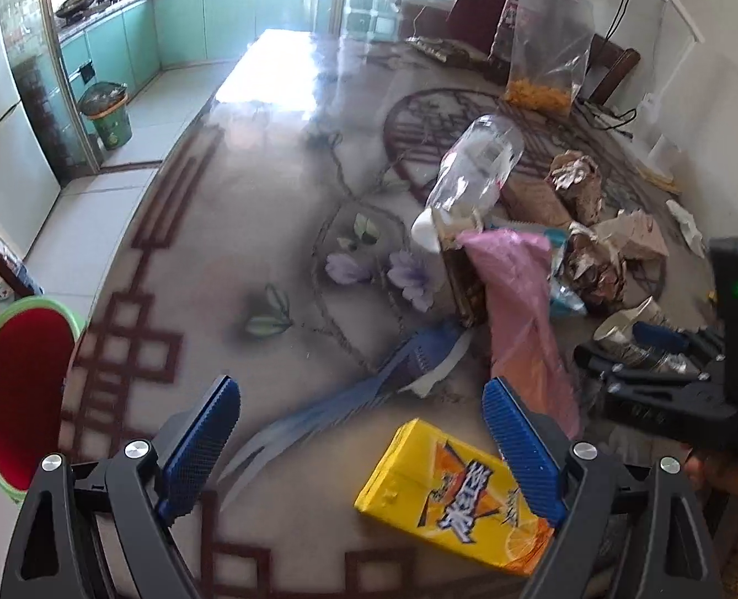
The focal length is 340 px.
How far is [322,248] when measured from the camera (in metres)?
0.257

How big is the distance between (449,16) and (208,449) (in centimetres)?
122.2

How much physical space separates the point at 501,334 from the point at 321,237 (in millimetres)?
152

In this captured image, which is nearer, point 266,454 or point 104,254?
point 266,454

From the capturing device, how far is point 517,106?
1.565ft

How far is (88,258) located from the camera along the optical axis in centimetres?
101.4

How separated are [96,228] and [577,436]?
1.643 meters

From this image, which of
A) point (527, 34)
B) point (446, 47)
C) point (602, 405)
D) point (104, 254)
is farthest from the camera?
point (104, 254)

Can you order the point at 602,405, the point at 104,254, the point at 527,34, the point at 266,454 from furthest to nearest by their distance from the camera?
1. the point at 104,254
2. the point at 527,34
3. the point at 602,405
4. the point at 266,454

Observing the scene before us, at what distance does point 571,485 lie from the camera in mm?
62

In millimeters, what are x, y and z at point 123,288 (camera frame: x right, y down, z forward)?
(-189, -7, 212)

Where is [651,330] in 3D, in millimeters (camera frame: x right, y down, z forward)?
(231, 27, 205)

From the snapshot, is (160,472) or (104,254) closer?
(160,472)

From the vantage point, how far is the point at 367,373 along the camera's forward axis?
0.696ft

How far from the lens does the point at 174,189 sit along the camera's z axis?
10.58 inches

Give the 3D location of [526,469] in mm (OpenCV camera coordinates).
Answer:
(43, 47, 77)

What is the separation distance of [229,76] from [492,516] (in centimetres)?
58.7

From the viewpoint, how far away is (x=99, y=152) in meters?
1.248

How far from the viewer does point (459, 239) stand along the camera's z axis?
0.682ft

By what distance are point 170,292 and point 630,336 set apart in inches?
14.41

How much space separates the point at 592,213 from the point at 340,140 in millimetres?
290

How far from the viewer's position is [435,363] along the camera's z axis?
0.222 metres

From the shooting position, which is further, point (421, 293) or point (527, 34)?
point (527, 34)
